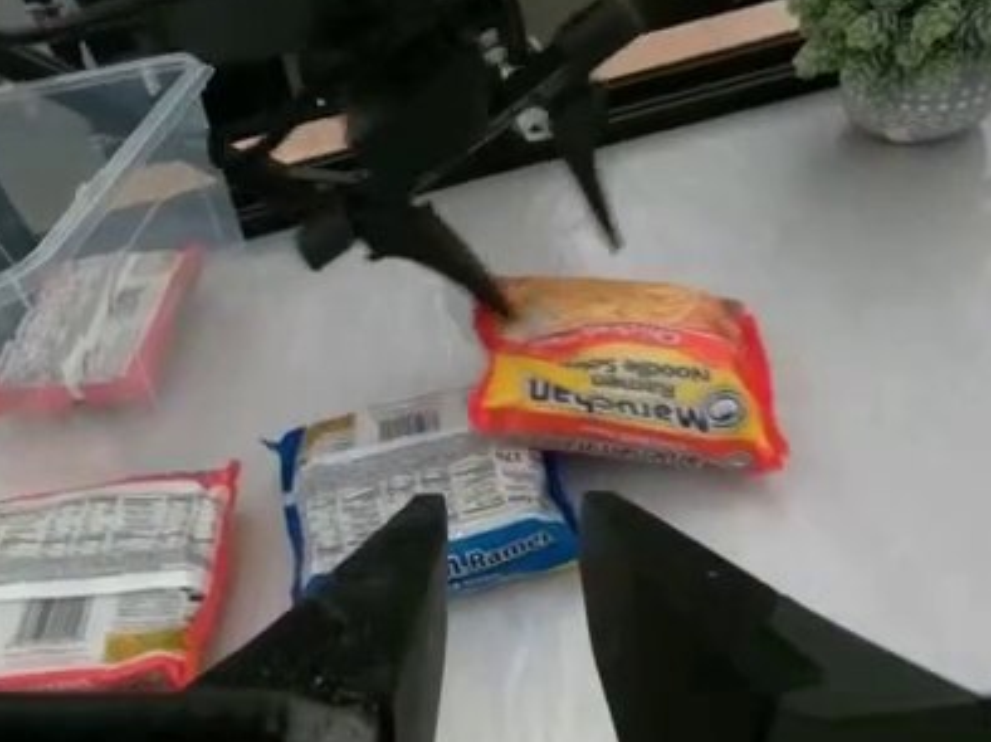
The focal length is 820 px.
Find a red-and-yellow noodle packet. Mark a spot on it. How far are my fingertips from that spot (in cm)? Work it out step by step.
Where the fingertips would meet: pixel (509, 524), depth ≈ 10.9 cm
Red-and-yellow noodle packet: pixel (625, 378), depth ≈ 34.7 cm
Ahead = object depth − fingertip depth = 34.7 − 10.9 = 23.8 cm
Right of the fingertips ≈ 7.2 cm
Down from the fingertips ≈ -2.1 cm
Straight-line distance = √(ahead² + right² + down²) = √(23.8² + 7.2² + (-2.1)²) = 25.0 cm
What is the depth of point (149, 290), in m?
0.441
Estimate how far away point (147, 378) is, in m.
0.484
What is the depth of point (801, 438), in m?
0.369
